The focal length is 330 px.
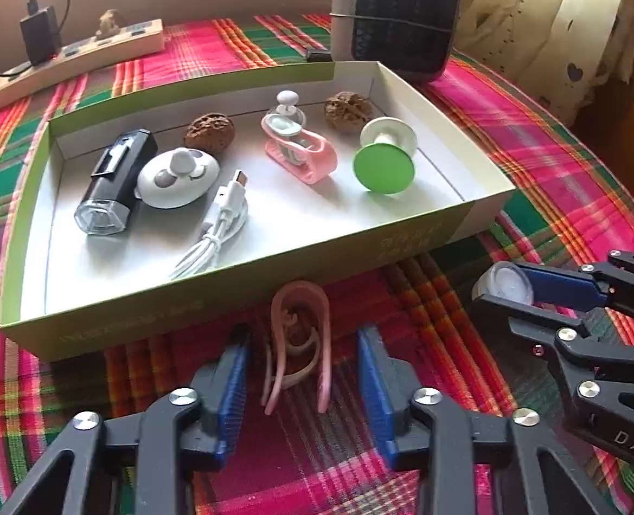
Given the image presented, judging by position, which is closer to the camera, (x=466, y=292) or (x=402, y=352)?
(x=402, y=352)

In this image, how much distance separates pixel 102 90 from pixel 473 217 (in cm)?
31.9

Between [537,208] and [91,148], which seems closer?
[91,148]

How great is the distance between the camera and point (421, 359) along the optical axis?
132 mm

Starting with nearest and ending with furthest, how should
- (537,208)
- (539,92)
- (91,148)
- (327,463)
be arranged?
(327,463) → (91,148) → (537,208) → (539,92)

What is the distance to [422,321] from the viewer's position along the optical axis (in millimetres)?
143

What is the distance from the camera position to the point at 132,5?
13.75 inches

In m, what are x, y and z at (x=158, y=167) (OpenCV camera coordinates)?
(-0.078, -0.044, 0.148)

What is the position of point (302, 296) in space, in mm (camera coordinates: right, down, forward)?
(-5, 15, 127)

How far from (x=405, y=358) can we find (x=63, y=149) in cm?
23.6

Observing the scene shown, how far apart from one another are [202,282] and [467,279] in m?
0.13

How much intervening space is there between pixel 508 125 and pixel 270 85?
0.774 feet

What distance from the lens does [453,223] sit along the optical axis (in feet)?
0.49

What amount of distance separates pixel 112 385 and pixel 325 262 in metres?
0.10

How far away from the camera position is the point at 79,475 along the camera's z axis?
0.04 metres

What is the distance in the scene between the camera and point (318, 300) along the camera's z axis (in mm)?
126

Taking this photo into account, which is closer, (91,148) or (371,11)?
(91,148)

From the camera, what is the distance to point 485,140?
0.24 m

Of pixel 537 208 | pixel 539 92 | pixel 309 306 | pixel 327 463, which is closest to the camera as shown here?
pixel 327 463

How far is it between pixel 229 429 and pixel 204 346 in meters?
0.05

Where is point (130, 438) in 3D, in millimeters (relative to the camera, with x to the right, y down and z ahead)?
(-45, 45, 65)

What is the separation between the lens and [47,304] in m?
0.12

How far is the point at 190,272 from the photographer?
0.13m
